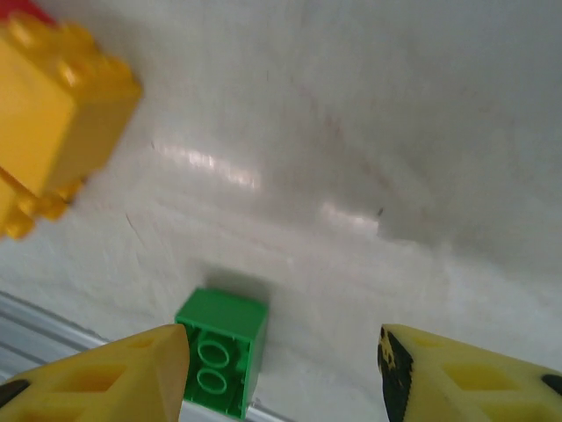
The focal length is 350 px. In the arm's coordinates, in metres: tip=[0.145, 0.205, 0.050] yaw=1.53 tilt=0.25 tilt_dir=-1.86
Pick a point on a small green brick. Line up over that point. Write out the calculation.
Small green brick: pixel (221, 352)
Where the gripper would land: (309, 261)
Error right in the image ≈ -0.032 m
Error up in the image ≈ -0.036 m
Image right, in the arm's axes = (cos(yaw), sin(yaw)) = (cos(1.53), sin(1.53)) = (0.041, 0.999)
Image up, in the arm's axes = (-sin(yaw), cos(yaw)) = (-0.999, 0.041)
Move = error right × image right + error up × image up = -0.032 × (0.041, 0.999) + (-0.036) × (-0.999, 0.041) = (0.035, -0.033) m
Goal = tip + move = (0.145, 0.205) + (0.035, -0.033) = (0.180, 0.172) m
Distance to move = √(0.035² + (-0.033)²) = 0.048 m
Already lined up (within 0.02 m)? 0.048 ≥ 0.02, so no
